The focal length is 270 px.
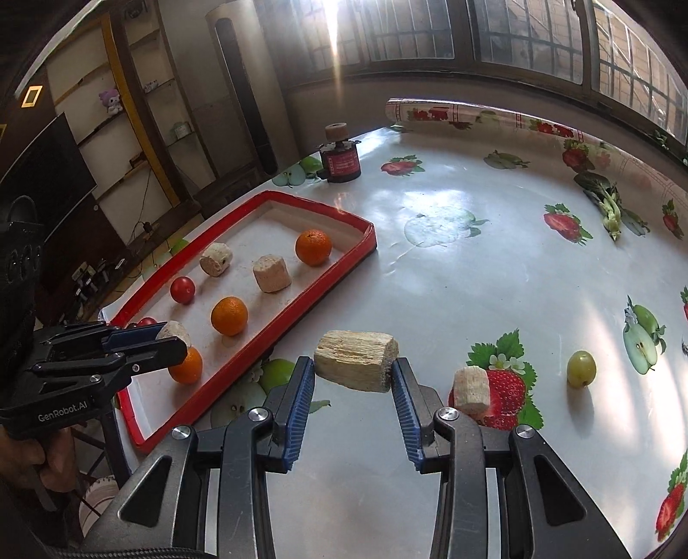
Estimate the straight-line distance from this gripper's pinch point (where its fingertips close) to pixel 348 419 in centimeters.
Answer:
6.1

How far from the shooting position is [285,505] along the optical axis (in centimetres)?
13.1

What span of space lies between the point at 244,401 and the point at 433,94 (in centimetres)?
149.1

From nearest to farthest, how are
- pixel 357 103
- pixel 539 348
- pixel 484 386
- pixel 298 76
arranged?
pixel 484 386 < pixel 539 348 < pixel 357 103 < pixel 298 76

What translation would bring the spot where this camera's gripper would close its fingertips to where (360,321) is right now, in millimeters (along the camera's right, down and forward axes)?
(7, -16, 88)

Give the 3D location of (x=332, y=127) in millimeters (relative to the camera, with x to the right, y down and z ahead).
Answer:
(-27, -244, 328)

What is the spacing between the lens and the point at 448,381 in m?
0.17

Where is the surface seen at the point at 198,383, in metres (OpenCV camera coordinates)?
(-0.135, 0.078, 0.199)

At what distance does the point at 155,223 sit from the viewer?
1.57 m

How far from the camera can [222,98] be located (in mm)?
1392

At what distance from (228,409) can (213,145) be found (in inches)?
81.80

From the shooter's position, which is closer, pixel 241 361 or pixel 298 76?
pixel 241 361

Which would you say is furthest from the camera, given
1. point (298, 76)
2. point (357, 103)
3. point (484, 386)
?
point (298, 76)

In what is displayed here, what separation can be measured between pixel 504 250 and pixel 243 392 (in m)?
0.28

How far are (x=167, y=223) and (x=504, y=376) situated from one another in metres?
2.05

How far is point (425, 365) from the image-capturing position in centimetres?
18.2

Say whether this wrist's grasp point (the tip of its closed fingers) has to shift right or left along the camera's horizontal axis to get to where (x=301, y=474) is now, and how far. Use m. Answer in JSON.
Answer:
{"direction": "left", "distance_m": 0.034}

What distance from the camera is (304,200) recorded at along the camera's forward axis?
11.95 inches

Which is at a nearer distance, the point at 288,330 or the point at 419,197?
the point at 288,330

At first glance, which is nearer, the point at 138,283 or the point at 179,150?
the point at 138,283

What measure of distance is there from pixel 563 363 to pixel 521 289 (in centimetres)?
7.9

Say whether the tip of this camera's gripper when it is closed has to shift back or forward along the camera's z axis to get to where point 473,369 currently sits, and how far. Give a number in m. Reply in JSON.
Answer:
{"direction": "forward", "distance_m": 0.021}

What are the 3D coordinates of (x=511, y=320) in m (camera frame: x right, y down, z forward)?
(0.131, 0.020, 0.188)

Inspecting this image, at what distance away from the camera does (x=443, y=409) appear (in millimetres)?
80

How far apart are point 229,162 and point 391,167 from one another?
1885mm

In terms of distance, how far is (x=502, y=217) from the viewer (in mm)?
272

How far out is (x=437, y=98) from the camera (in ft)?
3.37
